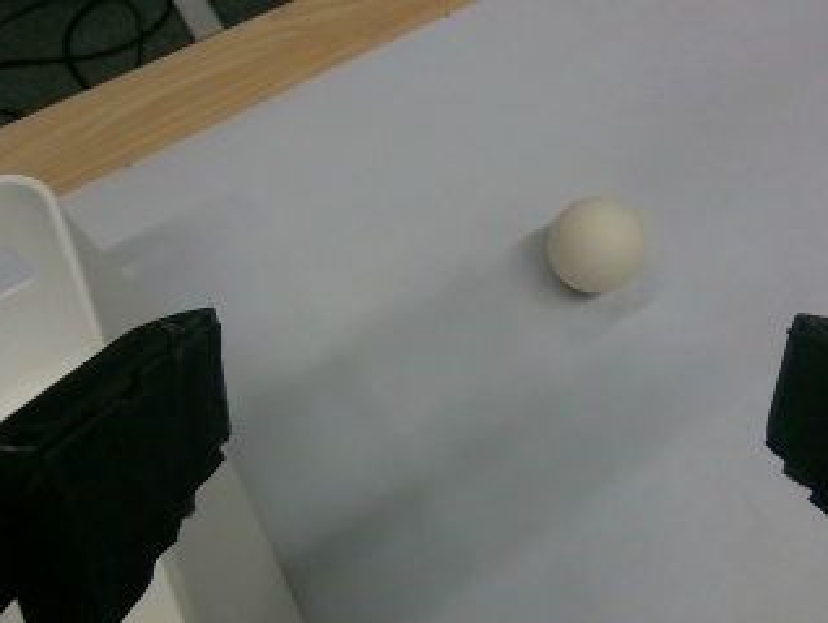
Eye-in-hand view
[request] Before I do anything, I need to know how wide the plain ball is.
[reply] I'd say 38 millimeters.
[request] How far back from the lens is the plain ball?
[reply] Close to 221 millimeters.
